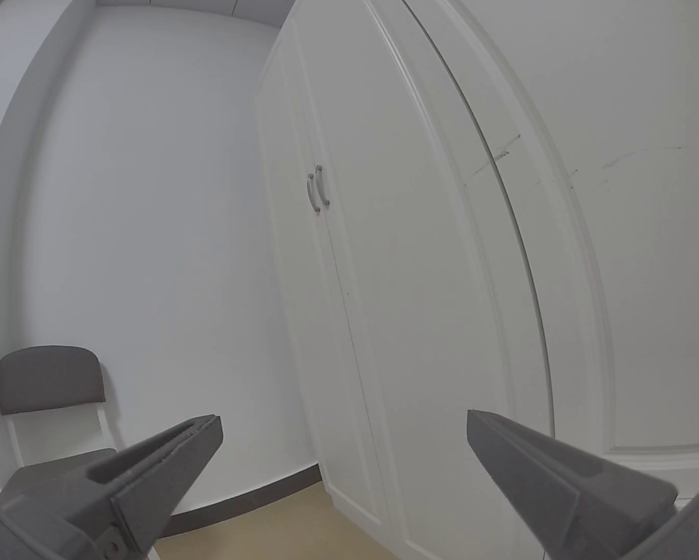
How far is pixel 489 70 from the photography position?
10.36 inches

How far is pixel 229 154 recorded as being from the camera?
1138mm

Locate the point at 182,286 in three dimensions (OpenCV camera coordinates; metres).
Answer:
(-0.647, 0.024, 0.923)

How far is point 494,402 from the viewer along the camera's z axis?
1.057 ft

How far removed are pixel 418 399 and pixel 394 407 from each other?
0.250 ft

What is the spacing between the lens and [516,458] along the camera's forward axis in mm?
61

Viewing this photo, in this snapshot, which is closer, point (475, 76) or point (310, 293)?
point (475, 76)

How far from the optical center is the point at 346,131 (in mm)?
526

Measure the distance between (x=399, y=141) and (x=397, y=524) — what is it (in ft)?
2.76

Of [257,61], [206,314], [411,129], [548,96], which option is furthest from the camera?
[257,61]

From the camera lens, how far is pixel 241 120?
47.49 inches

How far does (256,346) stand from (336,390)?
1.652 ft

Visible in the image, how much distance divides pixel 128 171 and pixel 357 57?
1.02 metres

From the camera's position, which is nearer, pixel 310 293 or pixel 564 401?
pixel 564 401

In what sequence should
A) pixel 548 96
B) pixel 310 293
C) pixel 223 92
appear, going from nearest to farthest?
1. pixel 548 96
2. pixel 310 293
3. pixel 223 92

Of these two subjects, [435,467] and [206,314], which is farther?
[206,314]

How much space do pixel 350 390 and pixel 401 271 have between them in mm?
342

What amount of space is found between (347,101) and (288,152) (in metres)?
0.32

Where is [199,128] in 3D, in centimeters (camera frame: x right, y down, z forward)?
(-71.6, -73.6, 107.3)

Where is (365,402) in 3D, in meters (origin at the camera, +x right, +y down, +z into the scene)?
(0.039, 0.278, 0.574)

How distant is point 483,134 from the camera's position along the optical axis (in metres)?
0.29

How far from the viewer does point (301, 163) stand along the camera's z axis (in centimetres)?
70.0

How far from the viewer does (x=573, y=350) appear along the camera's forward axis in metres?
0.24
